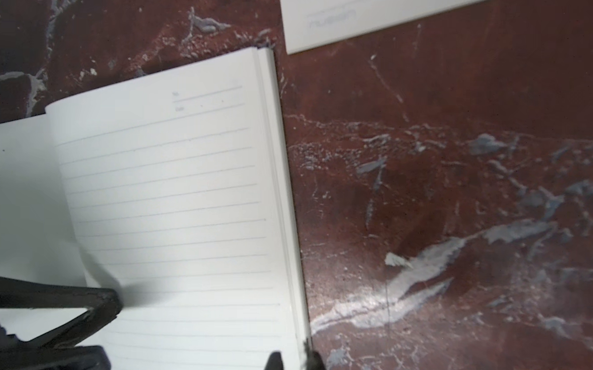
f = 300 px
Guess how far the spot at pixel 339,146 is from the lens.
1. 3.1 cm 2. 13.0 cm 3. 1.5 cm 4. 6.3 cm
2.
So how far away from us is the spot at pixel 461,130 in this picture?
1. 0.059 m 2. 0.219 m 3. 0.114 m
3.
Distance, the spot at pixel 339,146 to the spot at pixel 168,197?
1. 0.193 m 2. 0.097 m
2.
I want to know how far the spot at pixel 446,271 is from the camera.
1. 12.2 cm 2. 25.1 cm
1.
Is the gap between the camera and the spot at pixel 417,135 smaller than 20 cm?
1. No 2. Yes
2.
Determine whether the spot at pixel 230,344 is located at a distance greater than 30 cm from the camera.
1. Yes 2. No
2.
